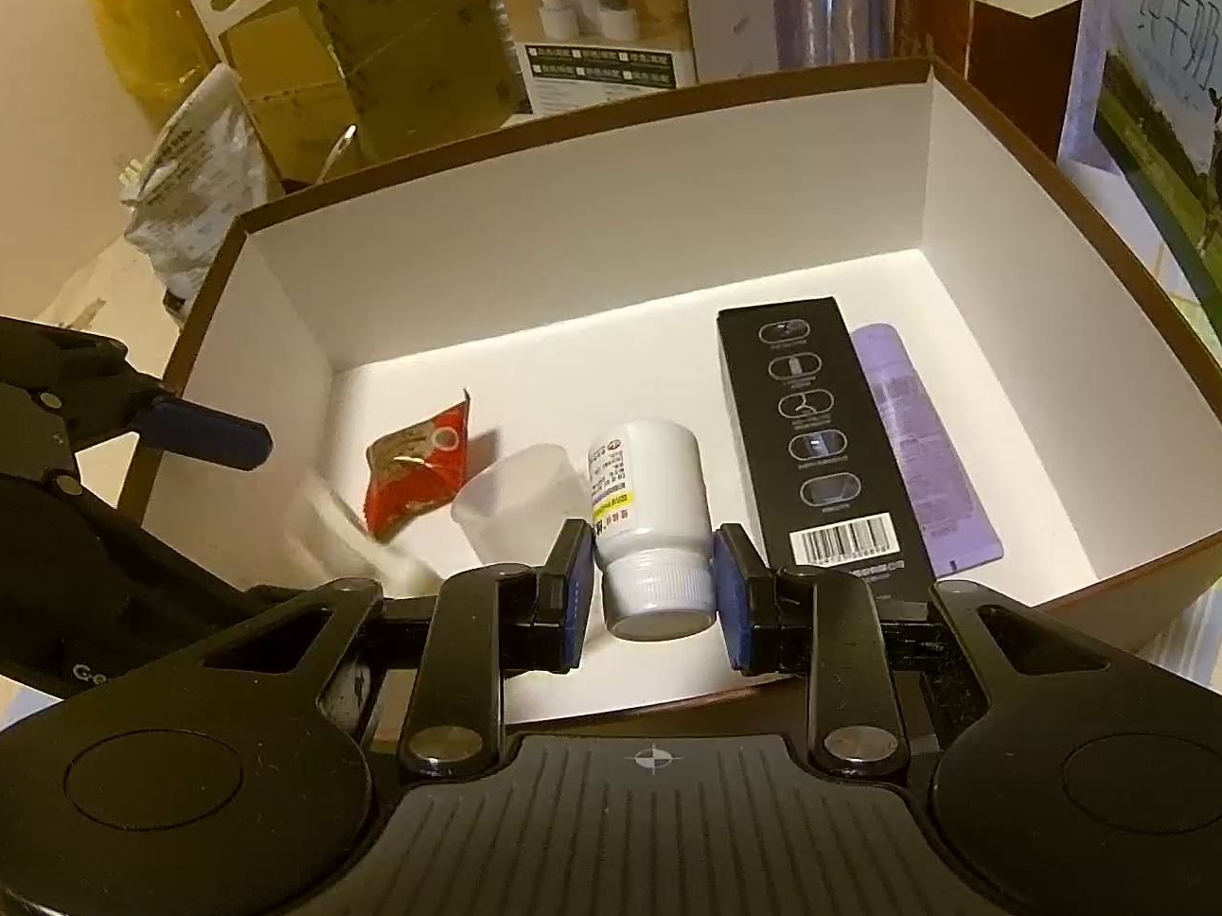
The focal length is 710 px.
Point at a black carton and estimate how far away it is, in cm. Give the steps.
Location: (824, 485)
Edges: (744, 482), (886, 434)
Span in pixels = √((886 − 744)² + (482 − 434)²) = 150 px
True span ≈ 4.4 cm
Distance = focal length × true span ÷ span in pixels = 710 × 4.4 ÷ 150 = 20.8 cm
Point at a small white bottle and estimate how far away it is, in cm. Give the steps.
Location: (651, 519)
Edges: (643, 419), (661, 640)
Span in pixels = √((661 − 643)² + (640 − 419)²) = 222 px
True span ≈ 4.5 cm
Distance = focal length × true span ÷ span in pixels = 710 × 4.5 ÷ 222 = 14.4 cm
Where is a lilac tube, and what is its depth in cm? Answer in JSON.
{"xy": [956, 528], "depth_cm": 24.8}
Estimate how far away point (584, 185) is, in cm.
30.9
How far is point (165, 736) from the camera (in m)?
0.049
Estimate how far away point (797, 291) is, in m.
0.355
